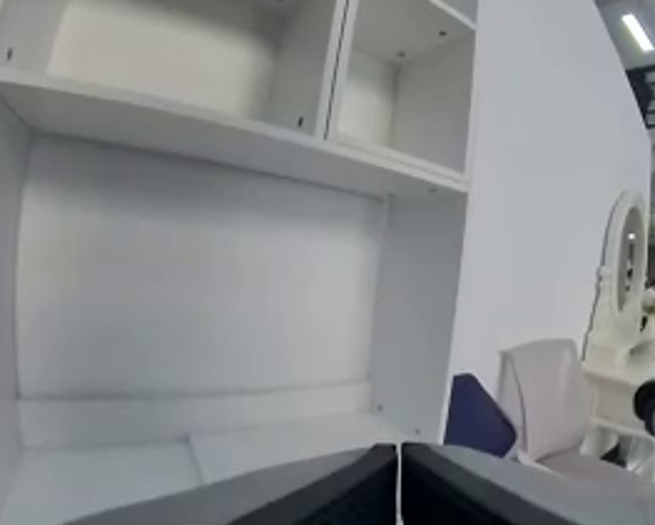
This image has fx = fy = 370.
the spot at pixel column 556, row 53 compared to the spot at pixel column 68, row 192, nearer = spot at pixel column 68, row 192
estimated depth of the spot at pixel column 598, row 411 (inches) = 48.5
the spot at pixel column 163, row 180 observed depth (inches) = 25.0
